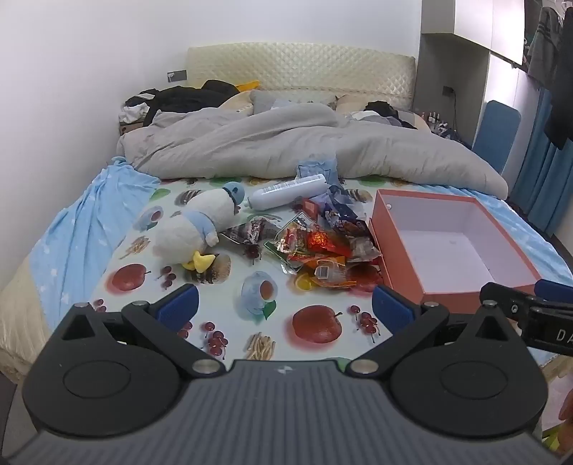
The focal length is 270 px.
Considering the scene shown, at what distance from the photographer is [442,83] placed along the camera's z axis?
1.745 m

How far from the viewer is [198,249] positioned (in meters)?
0.512

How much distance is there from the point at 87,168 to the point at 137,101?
2.175 feet

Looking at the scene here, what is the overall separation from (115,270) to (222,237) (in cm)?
27.2

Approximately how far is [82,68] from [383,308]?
1.897 meters

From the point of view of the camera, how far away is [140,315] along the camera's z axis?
8.1 cm

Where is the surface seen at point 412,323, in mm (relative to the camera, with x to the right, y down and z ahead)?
(42, 33, 79)

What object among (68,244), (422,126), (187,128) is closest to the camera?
(68,244)

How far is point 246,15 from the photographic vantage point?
158.1 centimetres

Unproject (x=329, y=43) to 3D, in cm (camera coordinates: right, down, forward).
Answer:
(33.2, -139.9, 171.0)

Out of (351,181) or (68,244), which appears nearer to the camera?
(68,244)

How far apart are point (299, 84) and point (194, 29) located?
0.991 meters

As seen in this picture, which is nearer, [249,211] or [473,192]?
[249,211]

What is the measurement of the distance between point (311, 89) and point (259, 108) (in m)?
0.885

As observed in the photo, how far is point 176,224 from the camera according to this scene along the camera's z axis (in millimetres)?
491

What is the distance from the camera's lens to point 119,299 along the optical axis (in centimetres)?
44.5

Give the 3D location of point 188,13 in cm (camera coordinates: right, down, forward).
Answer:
(-78.0, -169.0, 153.2)

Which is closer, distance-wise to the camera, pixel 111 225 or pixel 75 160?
pixel 111 225

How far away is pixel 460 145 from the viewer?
0.993m

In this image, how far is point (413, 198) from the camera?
2.030 ft

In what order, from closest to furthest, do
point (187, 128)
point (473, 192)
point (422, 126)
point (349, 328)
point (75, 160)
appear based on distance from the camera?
point (349, 328)
point (473, 192)
point (187, 128)
point (75, 160)
point (422, 126)

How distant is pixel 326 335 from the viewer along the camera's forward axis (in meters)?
0.417

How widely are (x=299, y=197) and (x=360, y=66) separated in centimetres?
160.7
